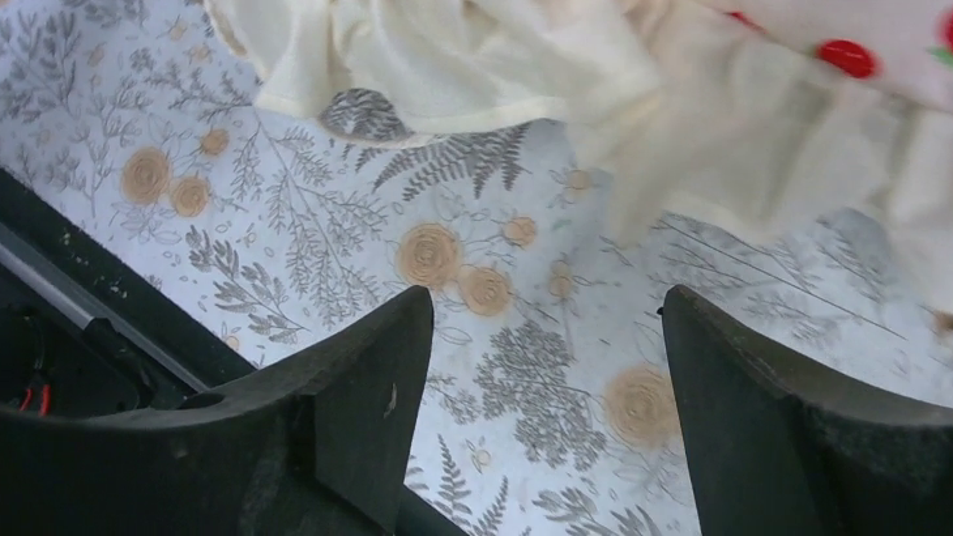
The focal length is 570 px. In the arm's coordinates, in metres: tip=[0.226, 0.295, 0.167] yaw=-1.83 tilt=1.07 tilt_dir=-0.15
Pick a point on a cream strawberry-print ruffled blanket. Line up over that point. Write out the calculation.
Cream strawberry-print ruffled blanket: at (795, 62)
Spot straight below the gripper: (611, 316)
Offset right in the image ≈ 0.072 m
Offset up in the image ≈ 0.071 m
Image right, in the arm's axes = (cos(yaw), sin(yaw)) = (cos(-1.83), sin(-1.83)) = (-0.256, -0.967)
Image up, in the arm's axes = (-sin(yaw), cos(yaw)) = (0.967, -0.256)
Move = offset right × image right + offset up × image up = 0.072 × (-0.256, -0.967) + 0.071 × (0.967, -0.256) = (0.050, -0.088) m
Goal = tip + move = (0.226, 0.295) + (0.050, -0.088) = (0.276, 0.207) m
Distance to move = √(0.050² + (-0.088)²) = 0.101 m
Lined up before moving (within 0.02 m)? 0.101 ≥ 0.02, so no
